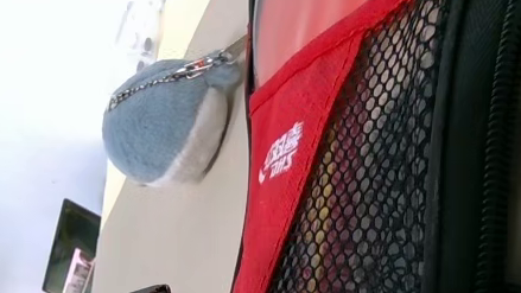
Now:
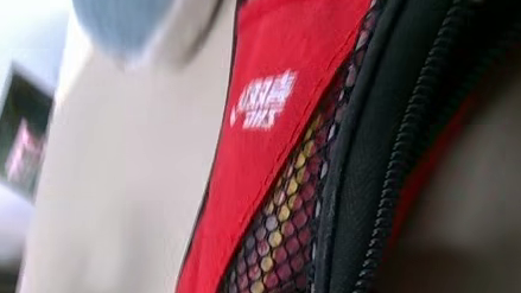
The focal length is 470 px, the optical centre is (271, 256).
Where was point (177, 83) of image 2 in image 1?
[200, 198]
